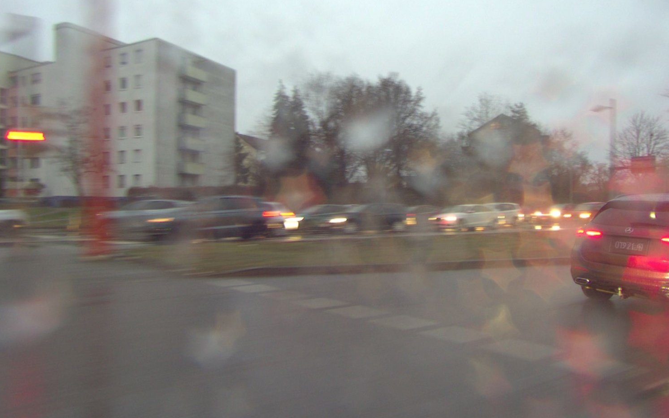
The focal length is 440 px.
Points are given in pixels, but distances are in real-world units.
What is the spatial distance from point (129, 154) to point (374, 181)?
93.3 ft

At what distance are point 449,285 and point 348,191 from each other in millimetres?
34742

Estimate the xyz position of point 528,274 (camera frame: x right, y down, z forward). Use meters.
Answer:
(2.64, 0.86, 6.08)

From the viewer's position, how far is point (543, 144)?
57237 millimetres

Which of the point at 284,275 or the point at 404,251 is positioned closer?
the point at 284,275

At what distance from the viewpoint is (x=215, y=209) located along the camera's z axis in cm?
973

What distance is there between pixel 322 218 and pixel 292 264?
39.2 ft

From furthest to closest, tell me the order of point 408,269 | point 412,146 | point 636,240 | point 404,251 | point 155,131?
point 155,131
point 412,146
point 404,251
point 408,269
point 636,240

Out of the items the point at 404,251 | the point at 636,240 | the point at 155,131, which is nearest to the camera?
the point at 636,240

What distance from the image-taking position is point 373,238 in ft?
48.6

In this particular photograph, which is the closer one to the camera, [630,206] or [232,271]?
[630,206]

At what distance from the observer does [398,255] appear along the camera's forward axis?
393 inches

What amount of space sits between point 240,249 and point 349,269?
3.28 metres

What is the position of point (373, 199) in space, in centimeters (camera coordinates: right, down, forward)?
(388, -90, 4380)

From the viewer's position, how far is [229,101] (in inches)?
2373

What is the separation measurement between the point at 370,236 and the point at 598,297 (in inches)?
385

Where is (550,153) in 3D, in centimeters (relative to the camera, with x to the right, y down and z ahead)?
(2746, -688, 5631)

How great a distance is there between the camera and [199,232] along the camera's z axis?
9.63 m

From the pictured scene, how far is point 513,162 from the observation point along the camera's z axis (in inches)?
2400

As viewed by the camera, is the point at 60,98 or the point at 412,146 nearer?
the point at 412,146

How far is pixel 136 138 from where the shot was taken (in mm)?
50505

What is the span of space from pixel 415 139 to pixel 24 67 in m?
36.3

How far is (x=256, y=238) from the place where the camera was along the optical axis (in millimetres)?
13584
